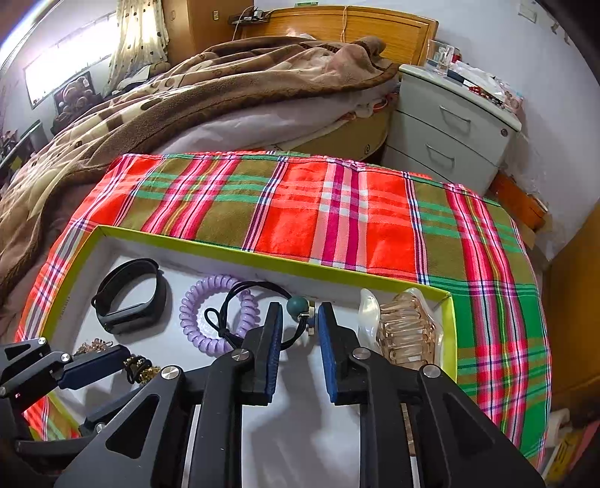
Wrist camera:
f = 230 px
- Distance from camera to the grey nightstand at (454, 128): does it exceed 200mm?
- yes
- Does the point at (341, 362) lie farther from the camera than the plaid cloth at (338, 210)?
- no
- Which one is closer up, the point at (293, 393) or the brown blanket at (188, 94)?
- the point at (293, 393)
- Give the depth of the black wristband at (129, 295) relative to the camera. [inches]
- 5.6in
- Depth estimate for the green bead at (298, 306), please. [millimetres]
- 132mm
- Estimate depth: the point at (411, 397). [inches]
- 2.4in
